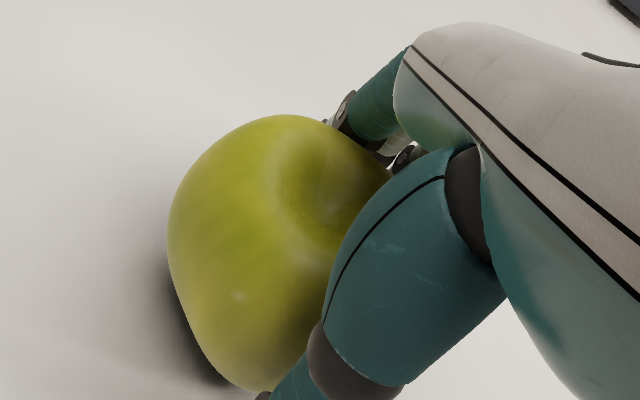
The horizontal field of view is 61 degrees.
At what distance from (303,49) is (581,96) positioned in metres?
0.238

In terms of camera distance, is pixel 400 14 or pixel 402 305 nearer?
pixel 402 305

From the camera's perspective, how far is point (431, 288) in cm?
9.1

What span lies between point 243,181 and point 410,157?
0.086m

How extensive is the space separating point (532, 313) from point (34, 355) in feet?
0.486

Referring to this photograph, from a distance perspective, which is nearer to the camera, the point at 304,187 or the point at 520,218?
the point at 520,218

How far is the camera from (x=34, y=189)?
186 mm

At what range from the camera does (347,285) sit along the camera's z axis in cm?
10.1

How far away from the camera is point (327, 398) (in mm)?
114

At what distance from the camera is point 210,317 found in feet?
0.472

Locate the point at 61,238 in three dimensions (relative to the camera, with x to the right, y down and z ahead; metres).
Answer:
(-0.087, 0.013, 0.183)

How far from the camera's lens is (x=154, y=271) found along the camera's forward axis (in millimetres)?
194

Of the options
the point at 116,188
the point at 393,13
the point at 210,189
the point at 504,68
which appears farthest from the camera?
the point at 393,13

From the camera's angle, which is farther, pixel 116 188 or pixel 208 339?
pixel 116 188

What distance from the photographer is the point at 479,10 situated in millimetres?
435

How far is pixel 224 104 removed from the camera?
249mm

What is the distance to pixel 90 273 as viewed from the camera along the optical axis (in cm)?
18.3

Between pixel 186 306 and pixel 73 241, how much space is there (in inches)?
2.09

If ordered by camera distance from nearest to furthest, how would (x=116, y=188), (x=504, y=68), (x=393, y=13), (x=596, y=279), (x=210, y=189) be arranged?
1. (x=596, y=279)
2. (x=504, y=68)
3. (x=210, y=189)
4. (x=116, y=188)
5. (x=393, y=13)

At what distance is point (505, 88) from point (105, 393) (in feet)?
0.482

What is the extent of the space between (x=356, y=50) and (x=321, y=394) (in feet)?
0.805

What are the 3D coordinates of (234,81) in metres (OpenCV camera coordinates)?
(-0.041, -0.056, 0.259)

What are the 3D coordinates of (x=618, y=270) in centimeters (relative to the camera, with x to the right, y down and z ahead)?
(3.2, 0.8, 5.9)
